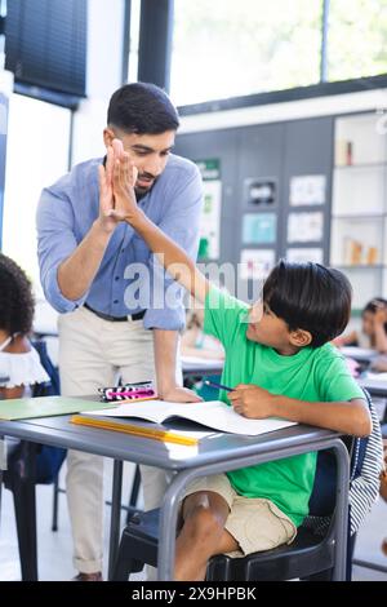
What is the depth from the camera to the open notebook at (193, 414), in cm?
137.7
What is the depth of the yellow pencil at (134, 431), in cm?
123.6
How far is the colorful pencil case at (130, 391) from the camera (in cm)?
162.5
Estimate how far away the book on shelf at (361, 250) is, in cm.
668.8
